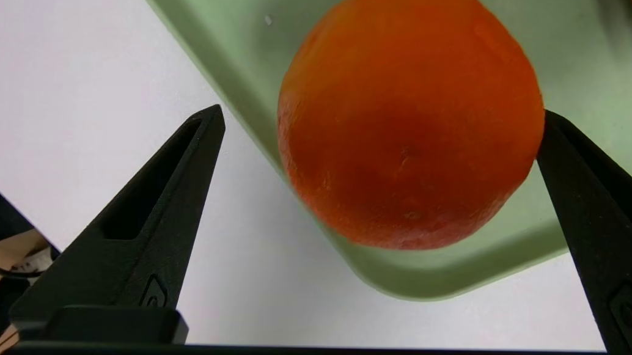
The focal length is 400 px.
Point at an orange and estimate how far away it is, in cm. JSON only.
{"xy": [411, 103], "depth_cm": 8.3}
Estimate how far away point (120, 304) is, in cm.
6.3
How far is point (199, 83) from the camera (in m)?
0.162
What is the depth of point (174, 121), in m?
0.170
